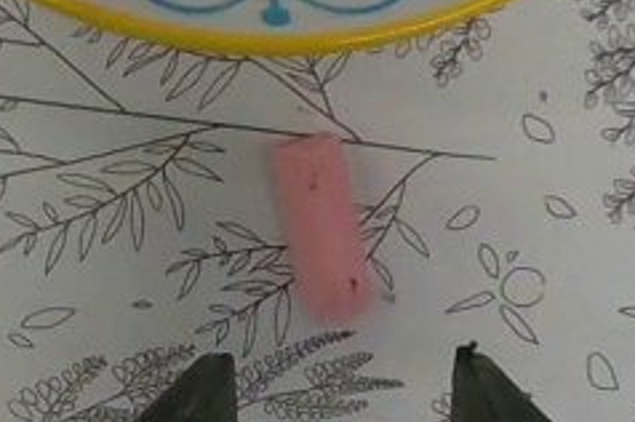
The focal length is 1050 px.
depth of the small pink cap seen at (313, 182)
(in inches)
about 7.1 in

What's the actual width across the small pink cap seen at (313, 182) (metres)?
about 0.012 m

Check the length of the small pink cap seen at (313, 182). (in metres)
about 0.033 m

